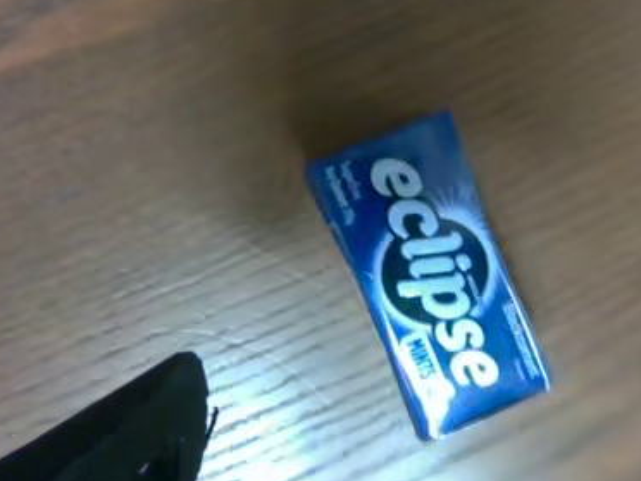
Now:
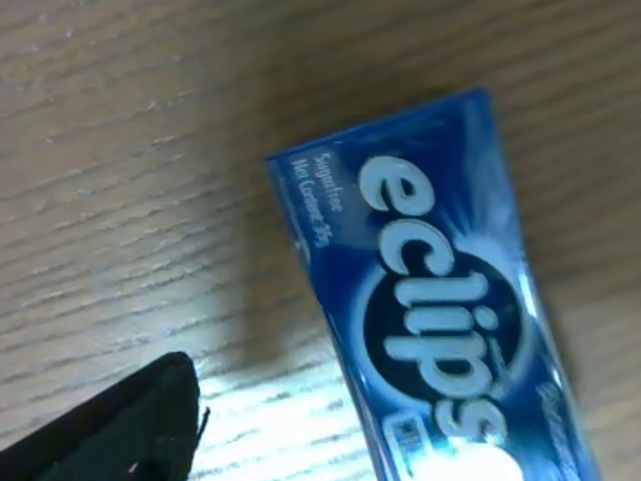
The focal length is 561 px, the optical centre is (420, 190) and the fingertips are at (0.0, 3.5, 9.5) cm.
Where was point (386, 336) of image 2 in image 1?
[398, 281]
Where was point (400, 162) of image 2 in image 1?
[398, 162]
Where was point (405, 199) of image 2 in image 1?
[403, 186]
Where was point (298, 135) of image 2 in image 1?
[322, 149]
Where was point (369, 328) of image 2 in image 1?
[385, 277]
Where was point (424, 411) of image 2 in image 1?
[428, 330]
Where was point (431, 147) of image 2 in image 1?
[418, 151]
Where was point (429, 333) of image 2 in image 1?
[426, 276]
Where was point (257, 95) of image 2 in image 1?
[285, 125]
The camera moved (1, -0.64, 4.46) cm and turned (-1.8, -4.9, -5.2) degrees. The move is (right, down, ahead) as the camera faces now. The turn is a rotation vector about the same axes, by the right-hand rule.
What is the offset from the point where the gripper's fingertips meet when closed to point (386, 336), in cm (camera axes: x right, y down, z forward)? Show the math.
In image 1: (398, 281)
Lens distortion: small
With the camera's turn undone = (398, 281) rotated by (1.8, 4.9, 5.2) degrees = (439, 263)
Shift in y = 263 - 336 = -73 px
Pixels from centre = 263 - 190 = 73 px
Depth = (focal length * move down - pixels from centre * move ahead) / shift = (561 * (-0.64) - 73 * 4.46) / (-73) = (-359.04 - 325.58) / (-73) = -684.62 / (-73) = 9.4 cm
Right of the camera = (x - centre x) * depth / focal length = (386 - 420) * 9.4 / 561 = -0.6 cm
Down from the camera = (y - centre y) * depth / focal length = (336 - 190) * 9.4 / 561 = 2.4 cm
Offset = (right, down, depth) - fingertips = (-0.6, 2.4, 9.4) - (0.0, 3.5, 9.5) = (-0.6, -1.1, -0.1) cm
Would the fingertips close on that exact spot? yes
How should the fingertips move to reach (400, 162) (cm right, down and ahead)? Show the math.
In image 1: (398, 162)
Lens distortion: small
With the camera's turn undone = (398, 162) rotated by (1.8, 4.9, 5.2) degrees = (449, 145)
Shift in x = 449 - 400 = 49 px
Pixels from centre = 449 - 420 = 29 px
Depth = (focal length * move right - pixels from centre * move ahead) / shift = (561 * 1 - 29 * 4.46) / 49 = (561 - 129.34) / 49 = 431.66 / 49 = 8.8 cm
Right of the camera = (x - centre x) * depth / focal length = (400 - 420) * 8.8 / 561 = -0.3 cm
Down from the camera = (y - centre y) * depth / focal length = (162 - 190) * 8.8 / 561 = -0.4 cm
Offset = (right, down, depth) - fingertips = (-0.3, -0.4, 8.8) - (0.0, 3.5, 9.5) = (-0.3, -3.9, -0.7) cm
Would the fingertips close on that exact spot? no
